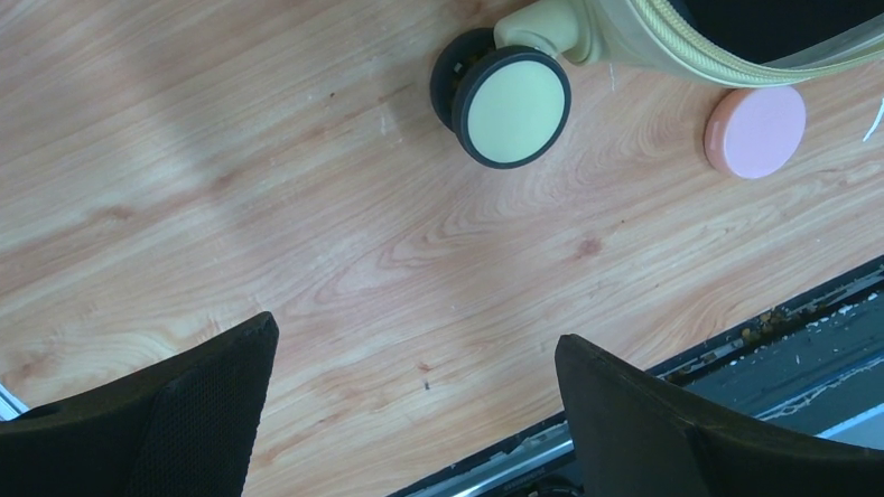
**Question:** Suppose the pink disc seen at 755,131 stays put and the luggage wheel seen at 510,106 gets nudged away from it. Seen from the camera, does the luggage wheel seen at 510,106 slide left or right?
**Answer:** Left.

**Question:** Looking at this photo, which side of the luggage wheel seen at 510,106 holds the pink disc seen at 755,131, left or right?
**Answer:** Right.

